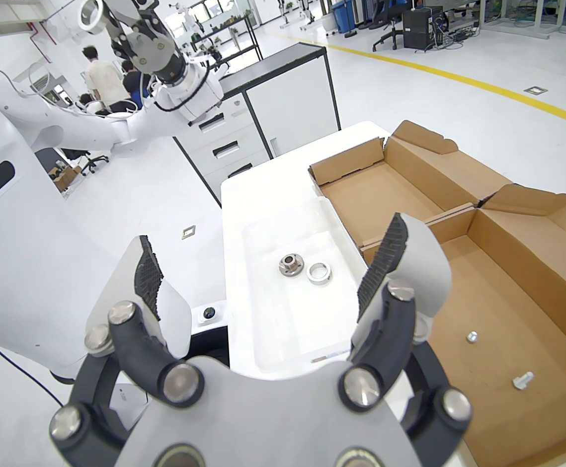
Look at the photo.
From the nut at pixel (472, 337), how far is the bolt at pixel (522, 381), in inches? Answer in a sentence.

The direct distance between the nut at pixel (472, 337) and the bolt at pixel (522, 381) works out to 2.8 in.

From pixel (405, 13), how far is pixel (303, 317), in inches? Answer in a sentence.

The direct distance between pixel (405, 13) and pixel (303, 317) works out to 164.3 in.

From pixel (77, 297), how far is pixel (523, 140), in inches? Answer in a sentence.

The direct distance between pixel (77, 297) and pixel (523, 140) works out to 88.6 in.

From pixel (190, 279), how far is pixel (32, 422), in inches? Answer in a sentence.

The direct distance between pixel (190, 279) and pixel (32, 422) works out to 50.2 in.

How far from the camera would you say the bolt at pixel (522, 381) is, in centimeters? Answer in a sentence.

The estimated depth of the bolt at pixel (522, 381) from the camera is 28.9 cm.

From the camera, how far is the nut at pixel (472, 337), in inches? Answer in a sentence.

Seen from the camera, the nut at pixel (472, 337) lies at a depth of 13.4 in.

